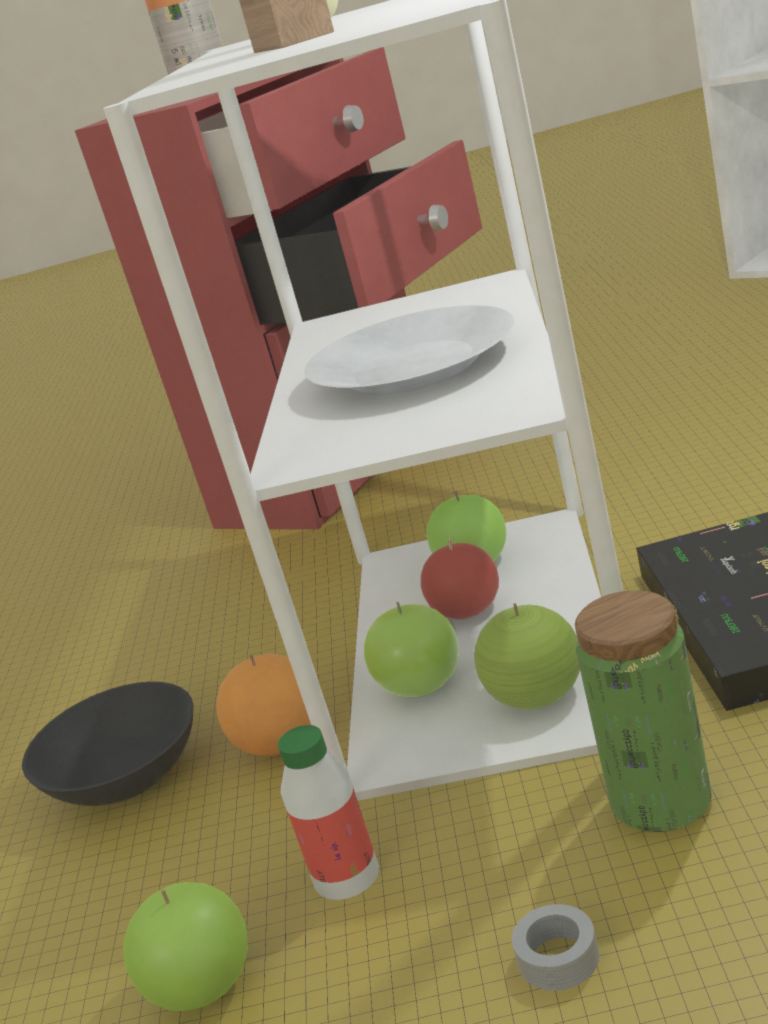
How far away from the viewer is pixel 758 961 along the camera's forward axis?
2.278 ft

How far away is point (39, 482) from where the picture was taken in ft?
5.823

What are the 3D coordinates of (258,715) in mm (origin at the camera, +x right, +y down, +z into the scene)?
(-98, 159, 957)

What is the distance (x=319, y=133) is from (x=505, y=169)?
258 millimetres

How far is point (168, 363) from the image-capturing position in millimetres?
1363

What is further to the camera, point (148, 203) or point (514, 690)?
point (514, 690)

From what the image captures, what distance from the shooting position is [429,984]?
74.1 centimetres

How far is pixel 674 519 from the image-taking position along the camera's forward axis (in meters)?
1.188

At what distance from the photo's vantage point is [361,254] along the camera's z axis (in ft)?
3.956

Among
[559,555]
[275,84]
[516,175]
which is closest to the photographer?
[516,175]

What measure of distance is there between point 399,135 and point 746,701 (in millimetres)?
802

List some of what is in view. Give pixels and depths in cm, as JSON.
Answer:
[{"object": "plate", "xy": [410, 349], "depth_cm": 99.2}]

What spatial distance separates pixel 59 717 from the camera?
1056mm

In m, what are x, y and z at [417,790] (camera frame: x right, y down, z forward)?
(0.025, 0.207, 0.912)

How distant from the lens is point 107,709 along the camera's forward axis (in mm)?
1073

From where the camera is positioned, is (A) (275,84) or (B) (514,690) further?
(A) (275,84)

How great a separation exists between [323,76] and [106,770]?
2.404ft

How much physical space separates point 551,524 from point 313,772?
507 mm
